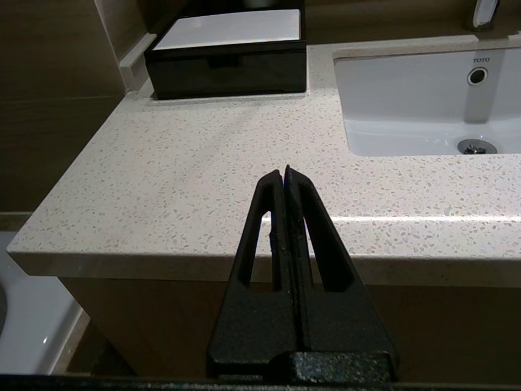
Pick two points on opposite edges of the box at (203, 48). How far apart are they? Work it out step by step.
Actual span ≈ 20.8 cm
Edges: (145, 51), (305, 43)
Apparent span = sqrt((305 - 145)^2 + (51 - 43)^2) = 160 px
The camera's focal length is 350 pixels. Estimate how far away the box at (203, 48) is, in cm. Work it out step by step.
Depth = focal length * actual span / apparent span = 350 * 20.8 / 160 = 45.5 cm
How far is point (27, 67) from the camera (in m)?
0.521
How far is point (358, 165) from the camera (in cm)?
35.1
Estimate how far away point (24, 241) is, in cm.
32.2
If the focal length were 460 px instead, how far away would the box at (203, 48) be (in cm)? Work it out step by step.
Depth = focal length * actual span / apparent span = 460 * 20.8 / 160 = 59.8 cm
